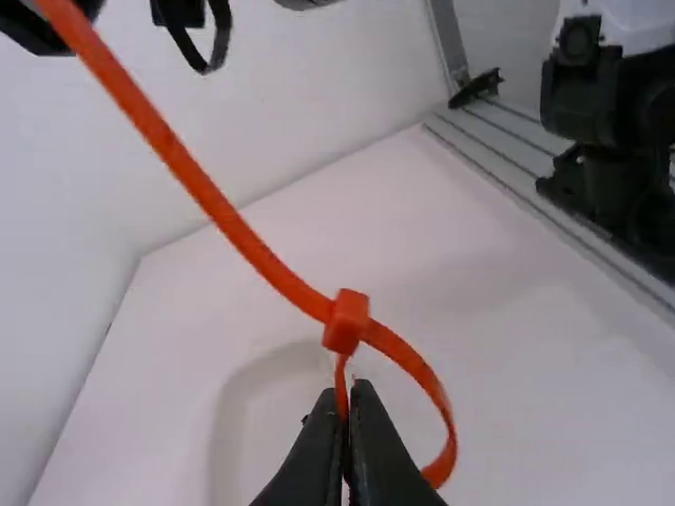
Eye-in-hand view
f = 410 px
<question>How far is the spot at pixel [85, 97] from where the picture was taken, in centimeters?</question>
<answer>I'd say 73.2 cm.</answer>
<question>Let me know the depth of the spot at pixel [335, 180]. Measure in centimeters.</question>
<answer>The depth is 81.0 cm.</answer>
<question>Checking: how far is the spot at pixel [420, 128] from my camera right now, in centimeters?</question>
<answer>It's about 84.7 cm away.</answer>
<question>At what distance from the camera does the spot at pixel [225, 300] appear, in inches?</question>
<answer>24.9 in, roughly.</answer>
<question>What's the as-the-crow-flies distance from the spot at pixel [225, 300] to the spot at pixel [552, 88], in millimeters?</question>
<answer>About 508 mm.</answer>
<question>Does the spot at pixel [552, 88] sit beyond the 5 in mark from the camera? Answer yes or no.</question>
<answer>Yes.</answer>
